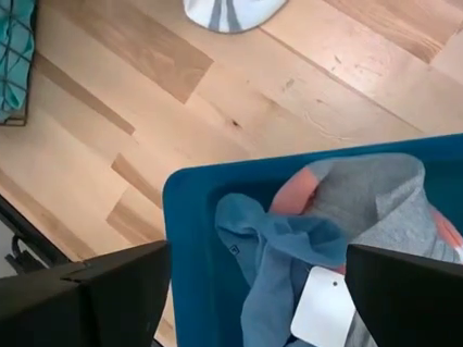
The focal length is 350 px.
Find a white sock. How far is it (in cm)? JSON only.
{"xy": [221, 21], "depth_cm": 30.7}
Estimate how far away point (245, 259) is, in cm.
28.4
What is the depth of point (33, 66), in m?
0.36
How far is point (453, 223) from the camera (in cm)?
26.3
